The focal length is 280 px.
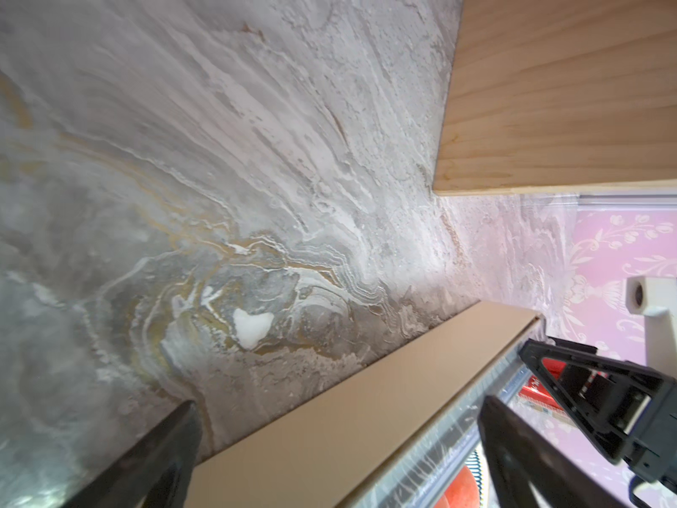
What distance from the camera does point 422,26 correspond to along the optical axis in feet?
0.68

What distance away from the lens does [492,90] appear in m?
0.21

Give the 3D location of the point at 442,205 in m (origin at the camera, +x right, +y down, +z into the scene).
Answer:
(0.092, -0.040, 0.250)

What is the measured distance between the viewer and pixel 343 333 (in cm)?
18.4

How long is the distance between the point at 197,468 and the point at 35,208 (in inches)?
4.49

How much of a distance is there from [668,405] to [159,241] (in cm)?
31.0

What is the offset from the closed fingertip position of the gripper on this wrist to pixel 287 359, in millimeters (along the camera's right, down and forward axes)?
(-29, 5, 61)

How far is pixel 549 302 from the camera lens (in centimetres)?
54.0

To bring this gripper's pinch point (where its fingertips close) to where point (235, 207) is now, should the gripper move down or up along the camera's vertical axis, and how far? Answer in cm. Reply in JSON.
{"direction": "up", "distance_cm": 6.9}

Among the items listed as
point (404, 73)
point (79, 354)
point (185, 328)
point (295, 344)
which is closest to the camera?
point (79, 354)

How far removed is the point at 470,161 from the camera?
0.705 feet

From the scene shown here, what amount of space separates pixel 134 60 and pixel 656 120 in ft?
0.79

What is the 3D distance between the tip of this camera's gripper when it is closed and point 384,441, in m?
0.05

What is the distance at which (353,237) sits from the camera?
18.1 centimetres

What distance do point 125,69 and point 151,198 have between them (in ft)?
0.14

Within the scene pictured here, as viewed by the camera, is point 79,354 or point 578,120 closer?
point 79,354

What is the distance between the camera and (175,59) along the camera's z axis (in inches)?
4.31

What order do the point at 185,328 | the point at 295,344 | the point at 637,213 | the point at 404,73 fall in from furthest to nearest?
the point at 637,213, the point at 404,73, the point at 295,344, the point at 185,328

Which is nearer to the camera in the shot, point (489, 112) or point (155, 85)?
point (155, 85)

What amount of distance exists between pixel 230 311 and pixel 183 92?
8.8cm

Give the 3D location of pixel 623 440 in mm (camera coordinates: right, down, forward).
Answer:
(193, 118, 192)

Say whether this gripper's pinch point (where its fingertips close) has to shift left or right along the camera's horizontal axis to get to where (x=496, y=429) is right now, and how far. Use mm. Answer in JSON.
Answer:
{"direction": "right", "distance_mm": 46}

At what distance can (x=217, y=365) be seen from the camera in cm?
13.2

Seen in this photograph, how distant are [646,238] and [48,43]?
0.92 m

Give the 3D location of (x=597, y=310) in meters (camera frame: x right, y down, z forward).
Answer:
(0.593, 0.121, 0.645)

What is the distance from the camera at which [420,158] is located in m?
0.22

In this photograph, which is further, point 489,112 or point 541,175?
point 489,112
